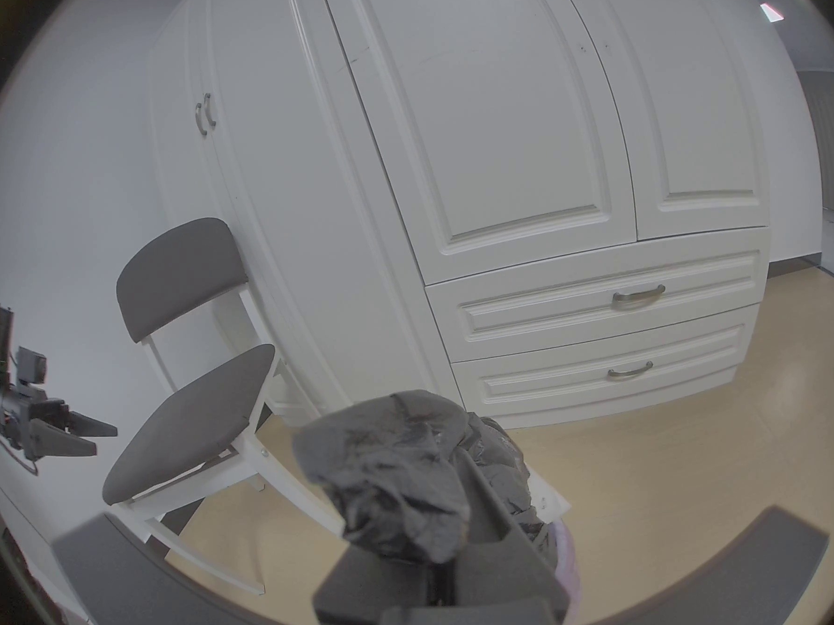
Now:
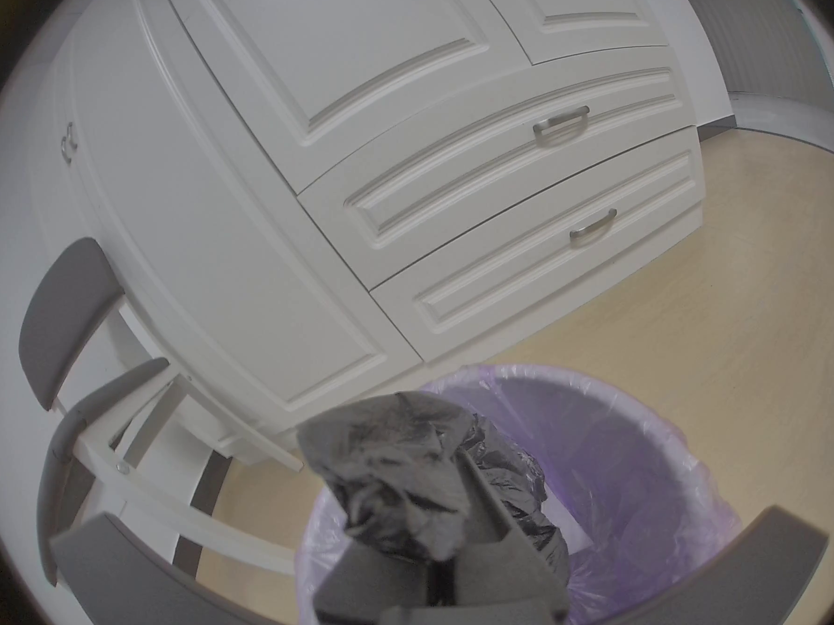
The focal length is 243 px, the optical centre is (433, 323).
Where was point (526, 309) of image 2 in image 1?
[555, 408]
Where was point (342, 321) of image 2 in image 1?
[423, 372]
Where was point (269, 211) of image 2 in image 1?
[400, 287]
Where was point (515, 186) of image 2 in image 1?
[581, 332]
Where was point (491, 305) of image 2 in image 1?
[531, 399]
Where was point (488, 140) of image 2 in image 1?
[576, 296]
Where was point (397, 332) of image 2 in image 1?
[458, 392]
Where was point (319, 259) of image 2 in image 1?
[424, 331]
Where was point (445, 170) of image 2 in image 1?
[536, 308]
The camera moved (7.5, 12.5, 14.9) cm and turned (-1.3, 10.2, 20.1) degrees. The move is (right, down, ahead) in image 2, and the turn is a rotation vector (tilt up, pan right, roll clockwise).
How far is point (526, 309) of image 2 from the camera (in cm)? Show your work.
Same point in image 1: (555, 408)
Lens distortion: too large to triangulate
Depth ≈ 45.0 cm
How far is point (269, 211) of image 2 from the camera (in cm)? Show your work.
Same point in image 1: (400, 287)
Lens distortion: too large to triangulate
Depth ≈ 29.7 cm
